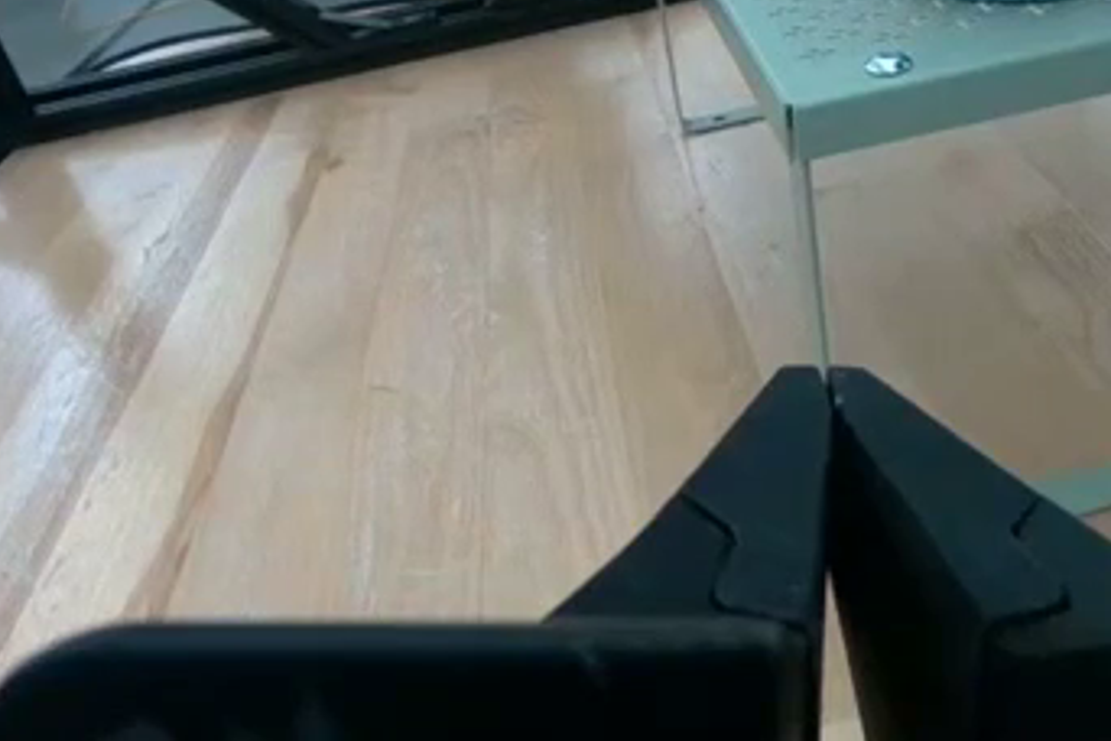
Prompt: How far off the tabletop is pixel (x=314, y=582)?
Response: ~0.0 centimeters

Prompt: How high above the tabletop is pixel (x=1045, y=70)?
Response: ~13.3 centimeters

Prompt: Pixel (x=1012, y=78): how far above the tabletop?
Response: ~13.3 centimeters

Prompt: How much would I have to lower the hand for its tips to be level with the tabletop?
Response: ~14.8 centimeters

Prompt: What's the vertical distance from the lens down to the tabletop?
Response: ~21.9 centimeters

